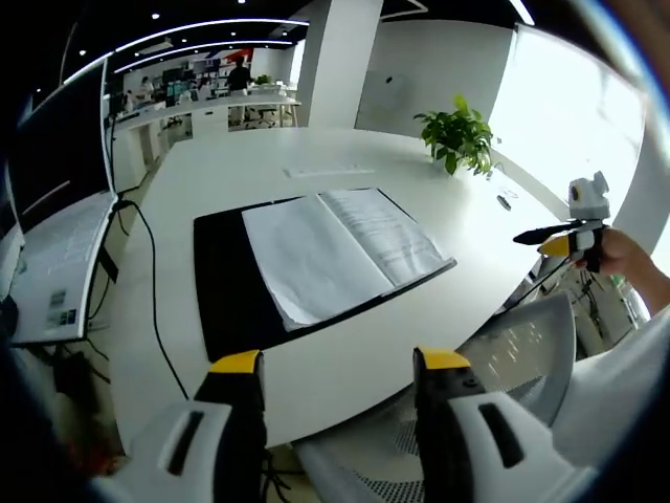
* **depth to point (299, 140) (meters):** 0.861
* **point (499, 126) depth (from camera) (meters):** 1.641
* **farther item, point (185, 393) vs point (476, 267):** point (476, 267)
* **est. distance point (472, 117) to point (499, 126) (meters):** 1.694
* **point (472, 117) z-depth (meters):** 0.716
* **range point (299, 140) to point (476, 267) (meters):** 0.824
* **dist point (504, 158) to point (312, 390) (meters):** 2.619
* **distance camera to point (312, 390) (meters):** 0.228
